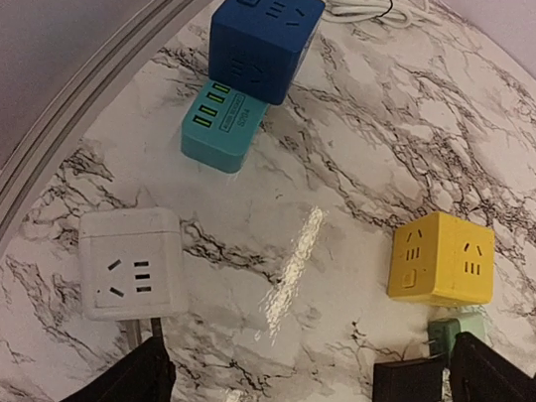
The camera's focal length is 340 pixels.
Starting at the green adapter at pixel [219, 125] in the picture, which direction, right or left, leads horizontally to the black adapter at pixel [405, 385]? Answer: Right.
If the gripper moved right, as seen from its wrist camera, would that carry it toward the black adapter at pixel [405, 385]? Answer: Yes.
